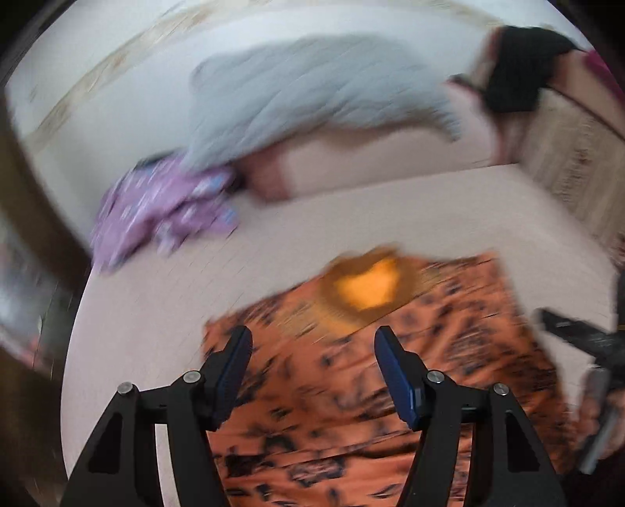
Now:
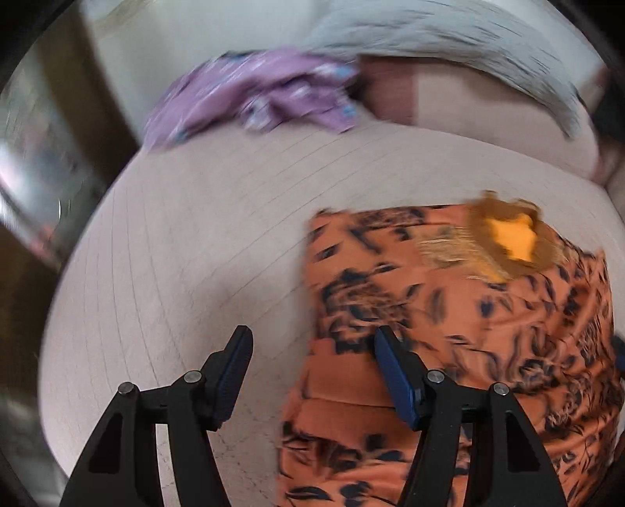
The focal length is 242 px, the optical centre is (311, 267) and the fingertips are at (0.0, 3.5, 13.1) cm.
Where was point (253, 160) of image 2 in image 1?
[170, 279]
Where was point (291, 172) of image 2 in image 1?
[197, 284]
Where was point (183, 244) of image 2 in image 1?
[141, 352]
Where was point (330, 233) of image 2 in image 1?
[211, 338]
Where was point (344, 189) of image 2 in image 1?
[233, 288]
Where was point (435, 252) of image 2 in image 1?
[292, 325]
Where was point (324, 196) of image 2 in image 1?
[220, 298]
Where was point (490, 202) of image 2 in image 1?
[340, 266]
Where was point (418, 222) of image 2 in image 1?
[279, 306]
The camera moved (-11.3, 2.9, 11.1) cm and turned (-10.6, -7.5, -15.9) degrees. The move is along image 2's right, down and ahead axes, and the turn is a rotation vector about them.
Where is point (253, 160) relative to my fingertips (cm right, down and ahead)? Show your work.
Match in image 1: (170, 279)
Lens distortion: too large to triangulate
Depth by eye ≈ 30.1 cm
Right of the camera ≈ -7.9 cm
Down from the camera ≈ -14.6 cm
From the fingertips = (right, down, depth) - fingertips = (-7.9, -14.6, 30.1) - (0.0, 3.5, 13.1) = (-7.9, -18.1, 17.0) cm
Between the fingers? no
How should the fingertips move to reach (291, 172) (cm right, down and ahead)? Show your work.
Match in image 1: (197, 284)
Lens distortion: too large to triangulate
Depth by eye ≈ 27.7 cm
Right of the camera ≈ -2.4 cm
Down from the camera ≈ -11.5 cm
From the fingertips = (right, down, depth) - fingertips = (-2.4, -11.5, 27.7) - (0.0, 3.5, 13.1) = (-2.4, -15.0, 14.6) cm
Between the fingers? no
